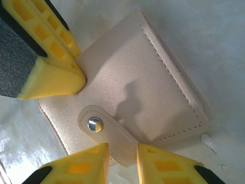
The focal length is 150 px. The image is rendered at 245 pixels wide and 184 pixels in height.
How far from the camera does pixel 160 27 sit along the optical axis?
9.8 centimetres

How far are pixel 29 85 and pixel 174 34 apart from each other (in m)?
0.089

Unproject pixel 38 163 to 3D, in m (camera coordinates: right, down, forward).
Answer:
(-0.096, 0.079, 0.170)

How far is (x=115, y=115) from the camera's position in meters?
0.094

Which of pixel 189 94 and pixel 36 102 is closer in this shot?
pixel 189 94

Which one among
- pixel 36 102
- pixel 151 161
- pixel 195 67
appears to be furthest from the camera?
pixel 36 102

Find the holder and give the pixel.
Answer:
[153,88]

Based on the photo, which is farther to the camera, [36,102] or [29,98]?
[36,102]

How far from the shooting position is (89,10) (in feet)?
0.421

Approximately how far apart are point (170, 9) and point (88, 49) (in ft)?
0.190

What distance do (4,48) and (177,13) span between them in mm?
95

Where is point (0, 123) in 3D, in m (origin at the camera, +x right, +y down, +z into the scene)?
(-0.178, 0.043, 0.217)

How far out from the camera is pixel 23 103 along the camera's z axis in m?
0.185

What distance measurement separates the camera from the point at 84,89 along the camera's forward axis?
103mm

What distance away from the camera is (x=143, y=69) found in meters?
0.080

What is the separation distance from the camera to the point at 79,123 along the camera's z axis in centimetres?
10.4

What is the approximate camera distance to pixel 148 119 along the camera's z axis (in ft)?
0.280
